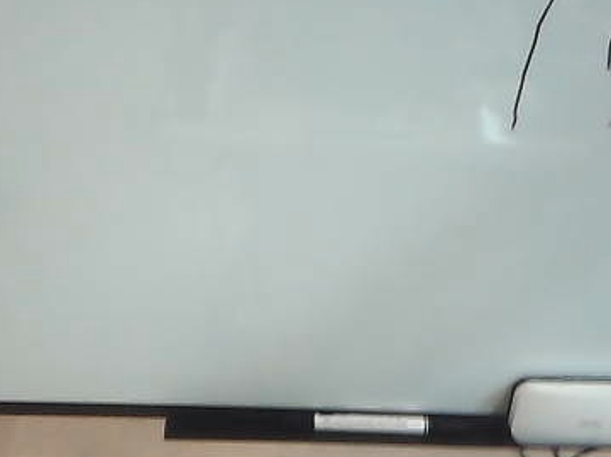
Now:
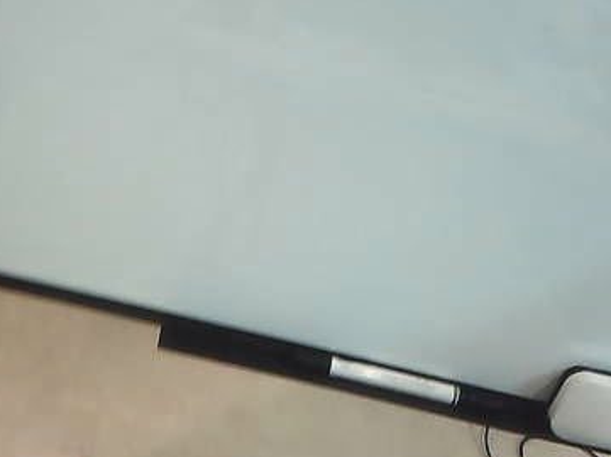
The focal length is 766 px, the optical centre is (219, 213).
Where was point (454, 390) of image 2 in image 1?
[424, 421]
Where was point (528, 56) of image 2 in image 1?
[404, 146]
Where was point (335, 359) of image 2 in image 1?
[317, 415]
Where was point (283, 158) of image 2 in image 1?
[231, 262]
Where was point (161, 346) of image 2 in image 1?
[167, 435]
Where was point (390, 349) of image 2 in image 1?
[362, 397]
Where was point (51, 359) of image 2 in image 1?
[95, 451]
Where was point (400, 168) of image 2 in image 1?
[328, 251]
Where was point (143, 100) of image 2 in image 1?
[108, 242]
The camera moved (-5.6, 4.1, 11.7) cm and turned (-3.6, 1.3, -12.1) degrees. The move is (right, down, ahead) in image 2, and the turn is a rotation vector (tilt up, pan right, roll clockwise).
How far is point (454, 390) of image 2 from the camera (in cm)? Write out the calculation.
Same point in image 1: (424, 421)
Lens distortion: small
With the camera's turn undone = (424, 421) rotated by (3.6, -1.3, 12.1) degrees = (360, 405)
Disparity in x = 360 - 454 = -94 px
Pixels from centre = 360 - 219 = 141 px
Depth = (focal length * move right - pixels from centre * move ahead) / disparity = (766 * (-5.6) - 141 * 11.7) / (-94) = (-4289.6 - 1649.7) / (-94) = -5939.3 / (-94) = 63.2 cm
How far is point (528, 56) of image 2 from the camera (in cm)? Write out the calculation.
Same point in image 1: (404, 146)
Lens distortion: small
With the camera's turn undone = (404, 146) rotated by (3.6, -1.3, 12.1) degrees = (402, 137)
Disparity in x = 402 - 528 = -126 px
Pixels from centre = 402 - 219 = 183 px
Depth = (focal length * move right - pixels from centre * move ahead) / disparity = (766 * (-5.6) - 183 * 11.7) / (-126) = (-4289.6 - 2141.1) / (-126) = -6430.7 / (-126) = 51.0 cm
